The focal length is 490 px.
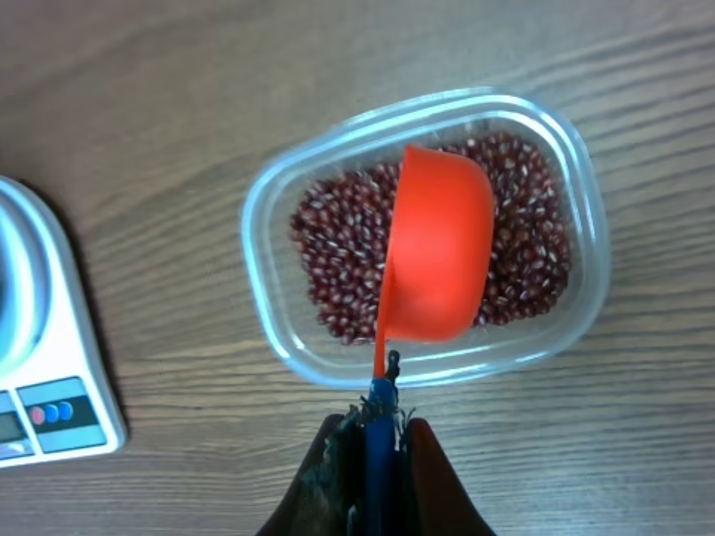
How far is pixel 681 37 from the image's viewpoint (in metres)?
0.22

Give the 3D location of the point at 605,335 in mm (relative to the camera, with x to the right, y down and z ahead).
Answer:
(133, 36, 250)

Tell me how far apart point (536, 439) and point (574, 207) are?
0.15 m

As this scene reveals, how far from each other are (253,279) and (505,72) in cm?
17.0

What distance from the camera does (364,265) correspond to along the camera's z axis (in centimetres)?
24.9

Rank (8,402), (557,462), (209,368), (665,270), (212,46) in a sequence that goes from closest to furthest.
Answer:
(665,270) → (557,462) → (212,46) → (209,368) → (8,402)

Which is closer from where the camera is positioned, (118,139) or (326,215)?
(326,215)

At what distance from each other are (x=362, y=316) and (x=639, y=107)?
176 millimetres

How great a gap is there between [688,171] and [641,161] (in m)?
0.02

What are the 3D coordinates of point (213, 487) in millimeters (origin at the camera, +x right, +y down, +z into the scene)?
(-102, 157, 352)

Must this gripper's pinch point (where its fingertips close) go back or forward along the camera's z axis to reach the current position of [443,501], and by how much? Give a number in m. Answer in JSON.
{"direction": "back", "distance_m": 0.033}

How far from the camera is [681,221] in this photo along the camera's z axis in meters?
0.23

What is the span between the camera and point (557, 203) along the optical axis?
0.22 m

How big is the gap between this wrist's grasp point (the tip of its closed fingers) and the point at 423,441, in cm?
1.7

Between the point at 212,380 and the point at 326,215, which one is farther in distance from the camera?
the point at 212,380

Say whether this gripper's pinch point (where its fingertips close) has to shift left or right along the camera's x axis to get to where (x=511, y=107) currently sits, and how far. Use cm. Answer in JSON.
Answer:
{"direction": "right", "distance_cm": 5.7}

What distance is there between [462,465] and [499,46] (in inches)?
9.43

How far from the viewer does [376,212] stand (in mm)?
245

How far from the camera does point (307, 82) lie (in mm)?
293

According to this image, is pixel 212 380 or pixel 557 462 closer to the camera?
pixel 557 462

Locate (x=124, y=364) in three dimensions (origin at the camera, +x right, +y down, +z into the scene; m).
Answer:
(-0.170, 0.071, 0.366)

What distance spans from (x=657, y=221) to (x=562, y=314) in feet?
0.27

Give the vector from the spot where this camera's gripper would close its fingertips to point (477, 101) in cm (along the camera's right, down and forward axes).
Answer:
(4.3, -10.2, 10.0)

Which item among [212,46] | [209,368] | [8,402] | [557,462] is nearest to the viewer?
[557,462]

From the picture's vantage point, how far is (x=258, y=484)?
1.109ft

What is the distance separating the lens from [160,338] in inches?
13.88

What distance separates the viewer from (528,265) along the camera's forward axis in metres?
0.23
